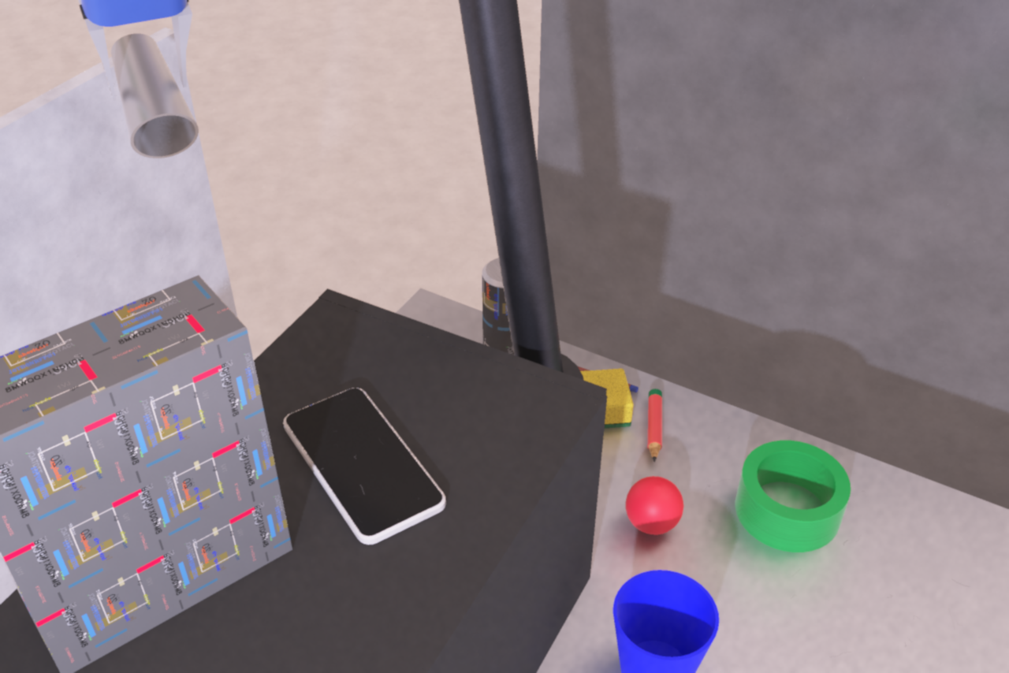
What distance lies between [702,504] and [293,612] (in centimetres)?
51.3

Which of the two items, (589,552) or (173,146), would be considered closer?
(589,552)

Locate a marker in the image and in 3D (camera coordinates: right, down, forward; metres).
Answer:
(654,422), at (0.162, 0.093, 1.155)

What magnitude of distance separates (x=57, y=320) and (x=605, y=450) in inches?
27.04

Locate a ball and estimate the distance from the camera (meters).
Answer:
(654, 505), 1.025 meters

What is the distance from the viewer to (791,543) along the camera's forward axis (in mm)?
1038

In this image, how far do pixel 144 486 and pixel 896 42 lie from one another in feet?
3.159

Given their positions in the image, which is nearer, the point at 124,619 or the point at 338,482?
the point at 124,619

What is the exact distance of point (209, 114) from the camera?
308.9 cm

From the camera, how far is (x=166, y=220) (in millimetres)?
1418

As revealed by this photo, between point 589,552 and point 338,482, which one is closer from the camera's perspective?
point 338,482

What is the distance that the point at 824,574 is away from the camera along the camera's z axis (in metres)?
1.027

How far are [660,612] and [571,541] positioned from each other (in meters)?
0.116

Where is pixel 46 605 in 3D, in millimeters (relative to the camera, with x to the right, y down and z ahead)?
(-268, 157, 628)

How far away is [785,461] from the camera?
1092mm

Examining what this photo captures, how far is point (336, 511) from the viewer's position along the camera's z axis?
2.530 feet

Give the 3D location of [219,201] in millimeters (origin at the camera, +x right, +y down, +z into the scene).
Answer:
(-733, -348, 2760)

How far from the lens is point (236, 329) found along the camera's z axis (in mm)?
607

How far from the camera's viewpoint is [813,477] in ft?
3.580
